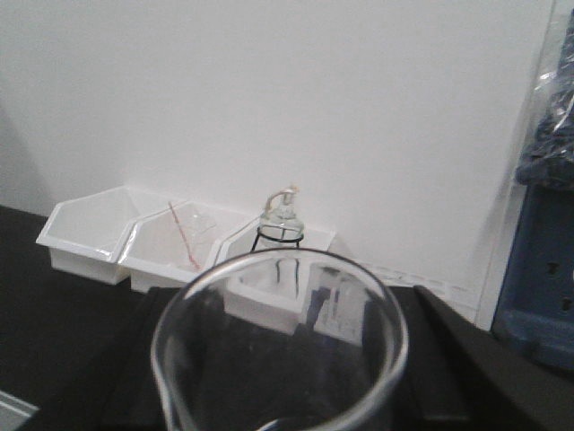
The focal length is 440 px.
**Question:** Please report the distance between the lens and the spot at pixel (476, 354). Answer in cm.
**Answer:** Around 8.1 centimetres.

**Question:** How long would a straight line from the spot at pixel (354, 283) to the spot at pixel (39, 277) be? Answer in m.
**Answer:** Around 0.794 metres.

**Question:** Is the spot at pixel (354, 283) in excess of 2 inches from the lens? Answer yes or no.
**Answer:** Yes.

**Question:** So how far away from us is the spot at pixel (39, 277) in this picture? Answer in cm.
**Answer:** Around 76.1 centimetres.

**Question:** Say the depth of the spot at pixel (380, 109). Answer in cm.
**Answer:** Around 79.3 centimetres.

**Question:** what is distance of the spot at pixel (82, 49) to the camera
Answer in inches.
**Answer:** Around 36.9 inches.

